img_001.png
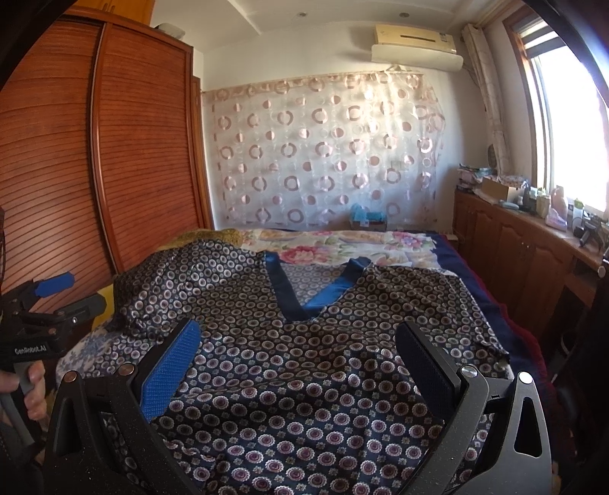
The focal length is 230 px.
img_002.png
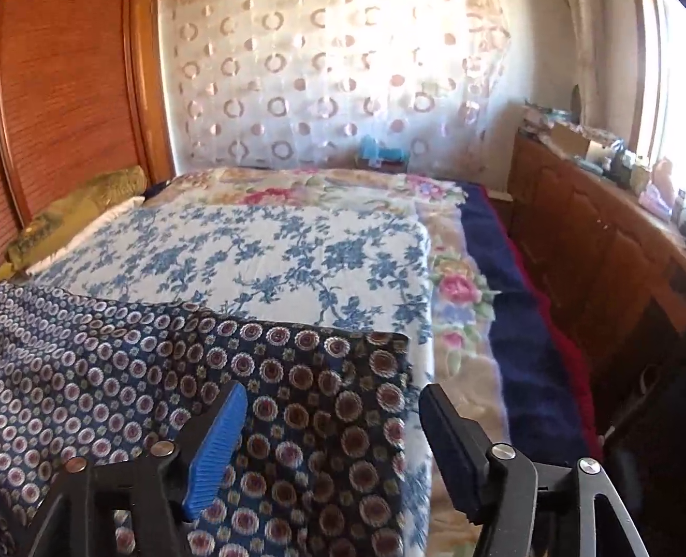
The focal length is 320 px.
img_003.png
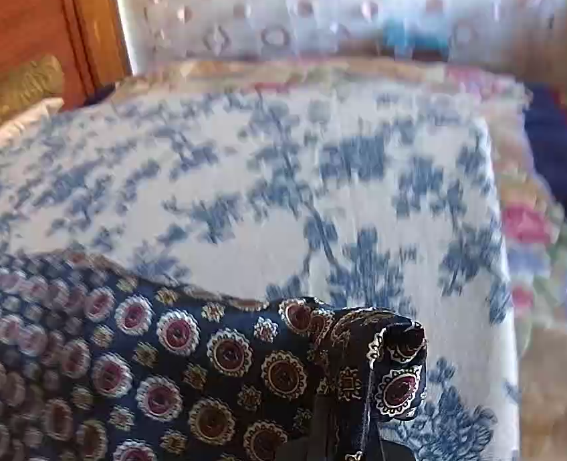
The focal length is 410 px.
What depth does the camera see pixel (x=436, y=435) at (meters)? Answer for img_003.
roughly 0.115 metres

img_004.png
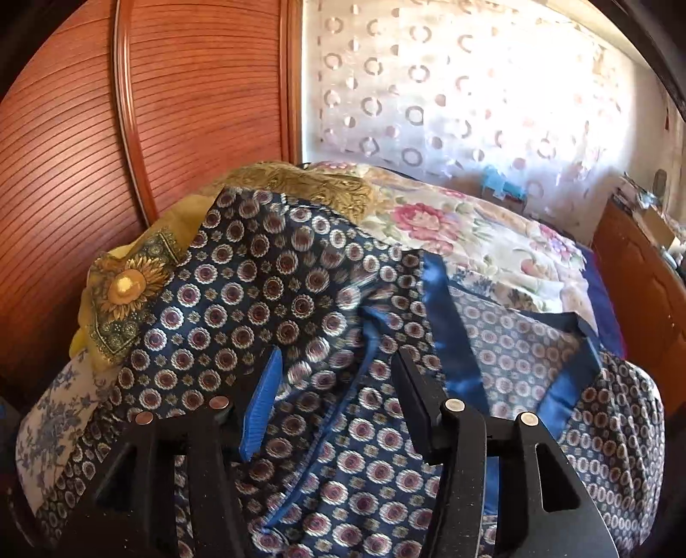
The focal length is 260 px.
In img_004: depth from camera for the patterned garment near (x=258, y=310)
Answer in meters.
roughly 0.179 metres

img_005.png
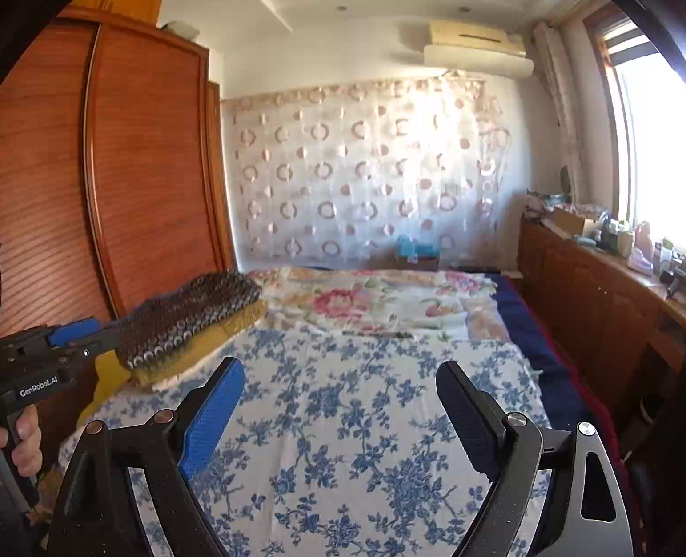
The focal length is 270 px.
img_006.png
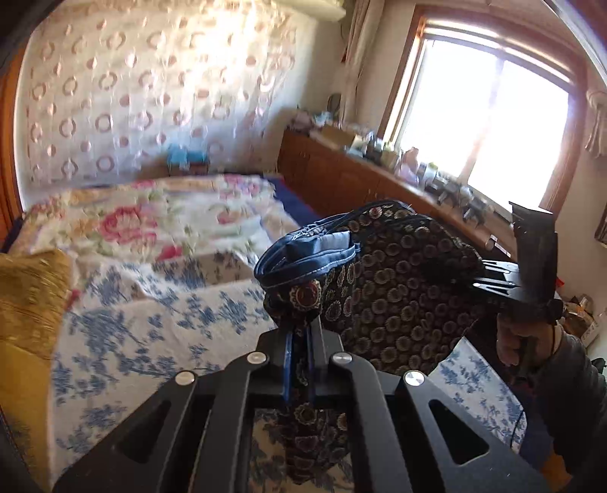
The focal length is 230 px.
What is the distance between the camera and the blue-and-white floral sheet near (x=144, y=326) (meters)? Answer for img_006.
roughly 0.199 metres

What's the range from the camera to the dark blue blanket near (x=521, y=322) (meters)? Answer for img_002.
roughly 0.628 metres

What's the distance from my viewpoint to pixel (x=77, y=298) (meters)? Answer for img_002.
roughly 0.266 metres

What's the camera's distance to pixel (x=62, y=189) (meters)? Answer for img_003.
roughly 0.295 metres

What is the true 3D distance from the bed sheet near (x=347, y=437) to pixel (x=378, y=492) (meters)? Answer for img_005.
roughly 0.087 metres

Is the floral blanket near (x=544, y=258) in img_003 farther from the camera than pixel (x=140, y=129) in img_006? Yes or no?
no

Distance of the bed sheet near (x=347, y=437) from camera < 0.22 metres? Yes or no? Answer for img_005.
no

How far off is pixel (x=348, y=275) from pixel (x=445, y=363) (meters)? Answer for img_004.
roughly 0.104 metres

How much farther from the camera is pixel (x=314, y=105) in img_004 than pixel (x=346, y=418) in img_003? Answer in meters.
1.608 metres

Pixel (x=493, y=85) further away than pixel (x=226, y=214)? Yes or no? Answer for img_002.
yes

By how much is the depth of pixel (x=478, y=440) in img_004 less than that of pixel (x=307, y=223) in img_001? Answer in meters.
2.165 metres

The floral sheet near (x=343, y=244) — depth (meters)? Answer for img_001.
roughly 1.335 metres

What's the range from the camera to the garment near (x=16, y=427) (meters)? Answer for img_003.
roughly 0.124 metres

